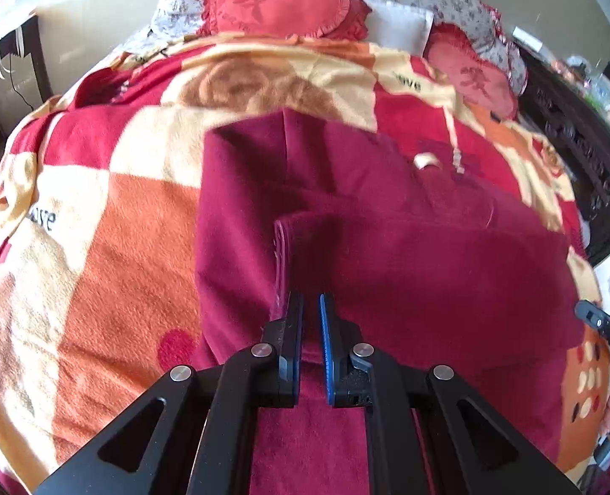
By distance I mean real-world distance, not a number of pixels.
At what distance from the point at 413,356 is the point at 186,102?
29.5 centimetres

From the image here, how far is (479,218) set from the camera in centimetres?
18.8

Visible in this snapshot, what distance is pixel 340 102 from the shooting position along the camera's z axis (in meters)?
0.273

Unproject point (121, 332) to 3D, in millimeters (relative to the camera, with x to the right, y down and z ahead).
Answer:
(-122, 58, 135)

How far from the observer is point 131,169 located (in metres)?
0.161

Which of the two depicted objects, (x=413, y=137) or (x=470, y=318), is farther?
(x=413, y=137)

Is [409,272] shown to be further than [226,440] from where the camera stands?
Yes

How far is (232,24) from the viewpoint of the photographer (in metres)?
0.413

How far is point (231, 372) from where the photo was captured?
0.222 ft

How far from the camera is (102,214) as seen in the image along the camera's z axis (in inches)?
6.23

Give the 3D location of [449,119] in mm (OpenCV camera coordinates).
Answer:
(223, -196, 321)

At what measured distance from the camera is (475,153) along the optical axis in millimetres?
313

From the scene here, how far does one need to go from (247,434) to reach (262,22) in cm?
64.1

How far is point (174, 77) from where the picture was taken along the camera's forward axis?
0.723 ft

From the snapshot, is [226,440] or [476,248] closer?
[226,440]

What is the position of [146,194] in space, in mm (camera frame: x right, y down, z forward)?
(-117, -39, 164)

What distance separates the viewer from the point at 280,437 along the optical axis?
12.5 centimetres

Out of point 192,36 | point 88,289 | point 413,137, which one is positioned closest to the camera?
point 88,289

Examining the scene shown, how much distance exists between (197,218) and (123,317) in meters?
0.087

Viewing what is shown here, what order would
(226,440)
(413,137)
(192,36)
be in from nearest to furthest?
(226,440) < (413,137) < (192,36)

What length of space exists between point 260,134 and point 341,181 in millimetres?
64

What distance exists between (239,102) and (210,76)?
51 mm

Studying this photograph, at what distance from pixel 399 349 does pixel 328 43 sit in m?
0.421
